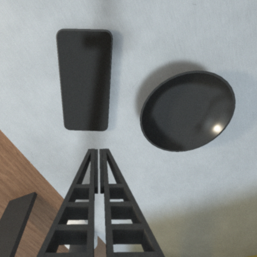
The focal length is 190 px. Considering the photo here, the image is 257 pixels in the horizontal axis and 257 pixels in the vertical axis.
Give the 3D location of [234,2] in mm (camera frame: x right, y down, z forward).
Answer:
(124, -152, 254)

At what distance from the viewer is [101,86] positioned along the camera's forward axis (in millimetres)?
279

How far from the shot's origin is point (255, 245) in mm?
574

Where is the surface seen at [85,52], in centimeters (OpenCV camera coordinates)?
(-6.0, -10.3, 25.1)

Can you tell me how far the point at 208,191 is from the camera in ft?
1.440

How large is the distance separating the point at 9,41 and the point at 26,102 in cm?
9.1

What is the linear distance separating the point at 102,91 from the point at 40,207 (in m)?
1.643

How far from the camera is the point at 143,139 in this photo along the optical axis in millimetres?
350

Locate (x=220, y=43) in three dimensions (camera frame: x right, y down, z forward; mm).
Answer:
(119, -113, 278)

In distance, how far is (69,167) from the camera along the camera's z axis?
0.368 meters

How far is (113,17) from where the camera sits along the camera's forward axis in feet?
0.793

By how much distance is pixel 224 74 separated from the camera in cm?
30.2

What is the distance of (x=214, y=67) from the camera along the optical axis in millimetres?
294

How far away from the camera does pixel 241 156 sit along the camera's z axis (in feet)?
1.285
